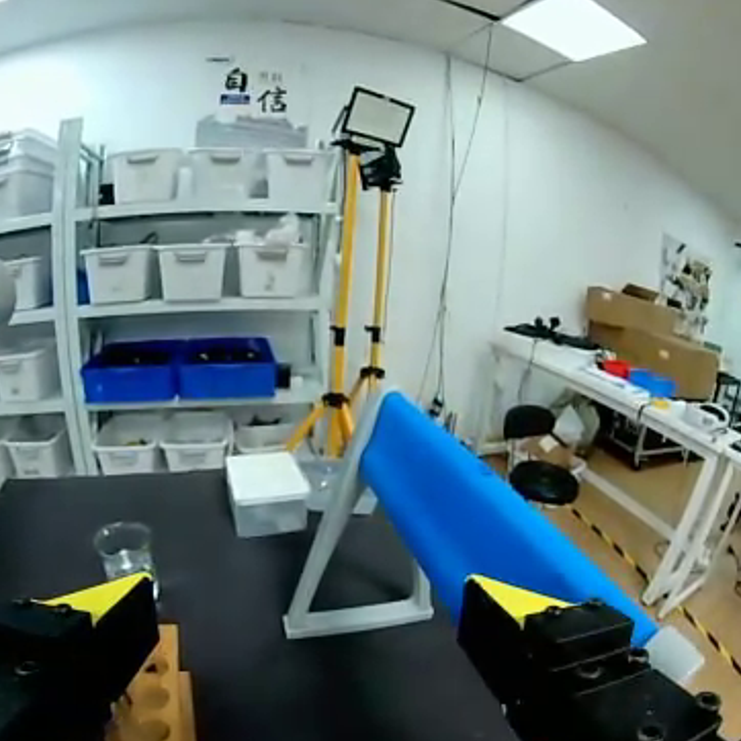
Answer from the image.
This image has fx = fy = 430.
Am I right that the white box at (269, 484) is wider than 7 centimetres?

yes

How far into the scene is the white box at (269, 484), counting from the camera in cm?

59.5 centimetres

